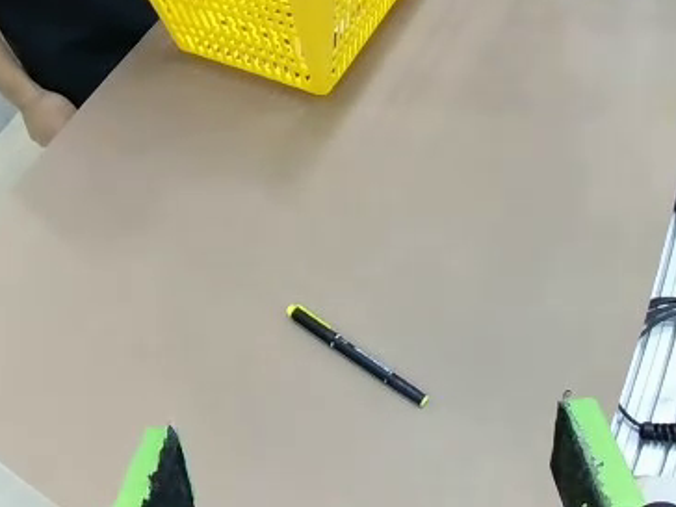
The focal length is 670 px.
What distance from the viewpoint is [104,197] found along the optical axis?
2.028 ft

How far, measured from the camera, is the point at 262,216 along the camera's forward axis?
0.595m

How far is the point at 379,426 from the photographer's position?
499 mm

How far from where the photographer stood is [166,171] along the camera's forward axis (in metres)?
0.627

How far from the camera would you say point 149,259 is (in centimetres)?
58.2

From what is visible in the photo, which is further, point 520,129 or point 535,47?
point 535,47

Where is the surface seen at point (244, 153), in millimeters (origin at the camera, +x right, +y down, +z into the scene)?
(-89, -95, 631)

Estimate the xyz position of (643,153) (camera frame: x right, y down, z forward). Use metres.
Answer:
(0.298, -0.095, 0.604)

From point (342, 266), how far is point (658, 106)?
0.370 meters

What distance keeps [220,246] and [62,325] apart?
15.8cm

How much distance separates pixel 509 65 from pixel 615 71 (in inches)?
4.61

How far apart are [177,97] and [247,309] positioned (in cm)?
25.8

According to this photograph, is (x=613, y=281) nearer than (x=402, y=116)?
Yes

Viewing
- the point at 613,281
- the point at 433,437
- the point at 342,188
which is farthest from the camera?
the point at 342,188

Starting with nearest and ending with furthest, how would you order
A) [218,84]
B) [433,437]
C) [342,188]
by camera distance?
[433,437] → [342,188] → [218,84]

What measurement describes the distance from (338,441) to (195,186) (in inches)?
10.68

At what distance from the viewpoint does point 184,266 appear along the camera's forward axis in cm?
57.6

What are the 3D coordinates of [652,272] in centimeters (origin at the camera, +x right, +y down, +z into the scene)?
(27.5, 1.8, 54.4)

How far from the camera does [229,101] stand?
2.181 feet

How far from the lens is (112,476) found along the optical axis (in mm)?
489

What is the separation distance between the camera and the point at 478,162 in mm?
609

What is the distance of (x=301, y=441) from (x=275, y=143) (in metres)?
0.284

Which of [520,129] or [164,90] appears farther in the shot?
[164,90]
